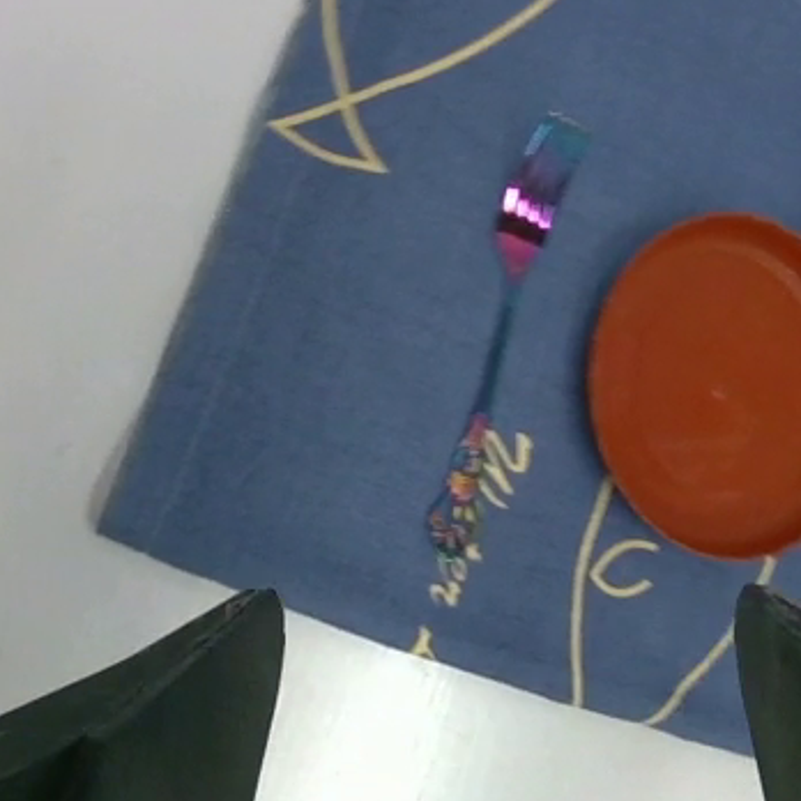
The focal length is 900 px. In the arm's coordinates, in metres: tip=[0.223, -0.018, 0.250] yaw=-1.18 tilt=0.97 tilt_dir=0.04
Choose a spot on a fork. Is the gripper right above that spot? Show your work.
Fork: at (558, 143)
Spot straight below the gripper: (247, 548)
Offset right in the picture ≈ 0.142 m
Offset up in the picture ≈ 0.186 m
Picture right, in the arm's axes = (cos(yaw), sin(yaw)) = (cos(-1.18), sin(-1.18)) = (0.381, -0.925)
Picture up, in the arm's axes = (-sin(yaw), cos(yaw)) = (0.925, 0.381)
Move = offset right × picture right + offset up × picture up = 0.142 × (0.381, -0.925) + 0.186 × (0.925, 0.381) = (0.226, -0.060) m
Target = tip + move = (0.223, -0.018) + (0.226, -0.060) = (0.449, -0.078) m
Length of the move = √(0.226² + (-0.060)²) = 0.234 m
Lined up (within 0.02 m)? 0.234 ≥ 0.02, so no
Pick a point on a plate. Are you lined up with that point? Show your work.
Plate: at (730, 351)
Spot straight below the gripper: (247, 548)
Offset right in the picture ≈ 0.244 m
Offset up in the picture ≈ 0.096 m
Picture right, in the arm's axes = (cos(yaw), sin(yaw)) = (cos(-1.18), sin(-1.18)) = (0.381, -0.925)
Picture up, in the arm's axes = (-sin(yaw), cos(yaw)) = (0.925, 0.381)
Move = offset right × picture right + offset up × picture up = 0.244 × (0.381, -0.925) + 0.096 × (0.925, 0.381) = (0.182, -0.189) m
Target = tip + move = (0.223, -0.018) + (0.182, -0.189) = (0.405, -0.207) m
Length of the move = √(0.182² + (-0.189)²) = 0.262 m
Lined up (within 0.02 m)? 0.262 ≥ 0.02, so no
